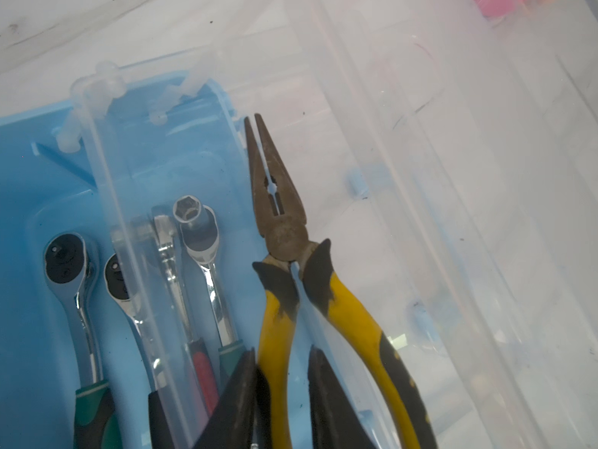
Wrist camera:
[request] What's the range from the camera to the spot at pixel column 438, row 157?
[reply] 23.8 cm.
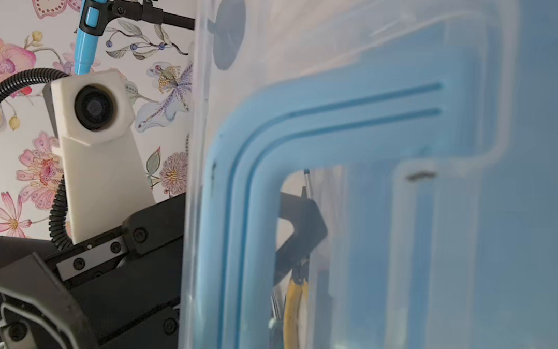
[request] What's the range from the camera to the spot at pixel column 43, row 20?
[reply] 58.0 cm.
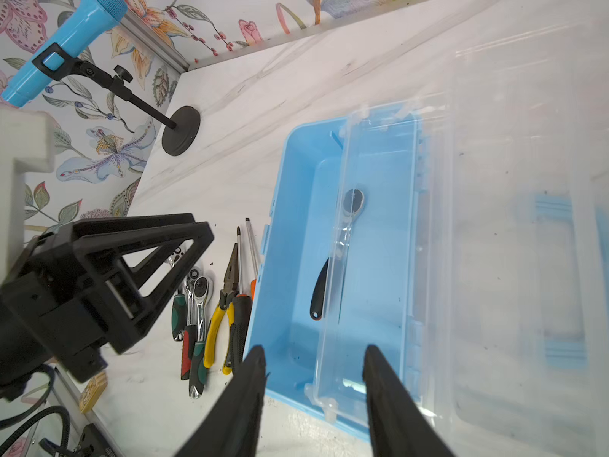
[request] What's the range from the camera to the spot at pixel column 292, row 144?
[reply] 30.9 cm.
